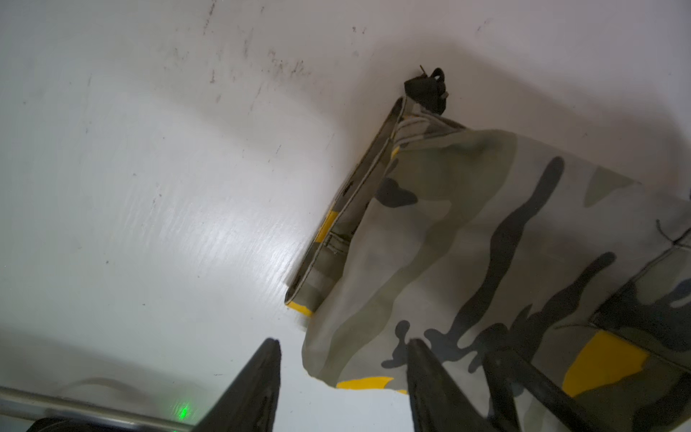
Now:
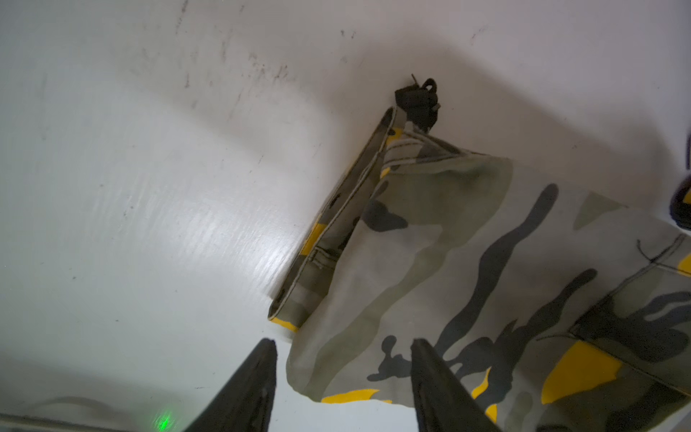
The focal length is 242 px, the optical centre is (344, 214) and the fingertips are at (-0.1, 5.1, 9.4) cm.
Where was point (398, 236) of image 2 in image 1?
[409, 212]
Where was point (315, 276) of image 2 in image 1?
[330, 261]
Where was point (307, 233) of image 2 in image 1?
[321, 220]
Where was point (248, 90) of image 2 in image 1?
[267, 84]
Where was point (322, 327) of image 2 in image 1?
[337, 306]
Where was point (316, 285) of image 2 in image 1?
[330, 270]
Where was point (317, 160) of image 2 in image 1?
[331, 150]
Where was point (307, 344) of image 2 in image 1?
[322, 326]
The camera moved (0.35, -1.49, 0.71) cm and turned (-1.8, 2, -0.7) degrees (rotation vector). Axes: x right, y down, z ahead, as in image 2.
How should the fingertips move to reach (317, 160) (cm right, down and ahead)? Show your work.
In image 1: (331, 150)
Lens distortion: small
Without the rotation = (331, 150) rotated by (1.8, -2, 0.7) degrees = (323, 141)
Shift in y = 141 − 160 = -19 px
Pixels from centre = 141 − 214 = -73 px
Depth = (focal length × move down − pixels from centre × move ahead) ÷ shift = (242 × (-1.49) − (-73) × 0.71) ÷ (-19) = (-360.58 − (-51.83)) ÷ (-19) = -308.75 ÷ (-19) = 16.2 cm
Right of the camera ≈ -1.8 cm
Down from the camera ≈ -3.4 cm
Offset = (right, down, depth) − fingertips = (-1.8, -3.4, 16.2) − (-0.1, 5.1, 9.4) = (-1.7, -8.5, 6.8) cm
Is that point where the fingertips would close? no
